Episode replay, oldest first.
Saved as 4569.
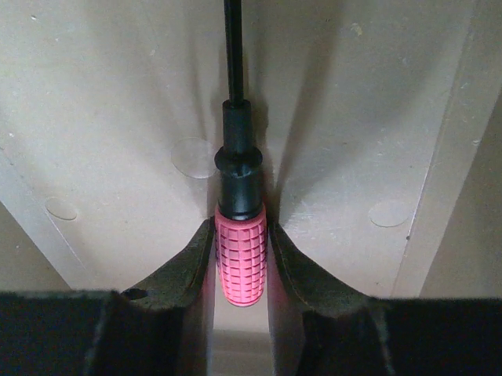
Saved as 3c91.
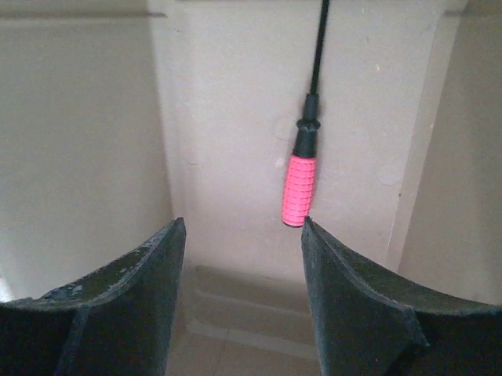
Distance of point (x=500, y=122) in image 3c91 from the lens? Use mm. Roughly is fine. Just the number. 144
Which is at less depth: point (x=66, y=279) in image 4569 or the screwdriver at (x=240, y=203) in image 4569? screwdriver at (x=240, y=203) in image 4569
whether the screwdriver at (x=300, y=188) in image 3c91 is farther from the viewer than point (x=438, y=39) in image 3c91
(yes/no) Yes.
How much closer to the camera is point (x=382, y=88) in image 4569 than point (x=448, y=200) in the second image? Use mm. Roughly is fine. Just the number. 86
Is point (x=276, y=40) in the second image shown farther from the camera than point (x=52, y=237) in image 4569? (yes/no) Yes.
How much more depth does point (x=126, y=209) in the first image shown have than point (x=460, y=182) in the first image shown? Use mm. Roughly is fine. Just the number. 32
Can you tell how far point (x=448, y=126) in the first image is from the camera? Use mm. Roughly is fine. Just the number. 109
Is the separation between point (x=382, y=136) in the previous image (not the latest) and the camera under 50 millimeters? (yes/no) No.
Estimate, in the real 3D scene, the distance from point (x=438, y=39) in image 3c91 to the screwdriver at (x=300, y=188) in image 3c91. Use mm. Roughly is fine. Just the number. 122
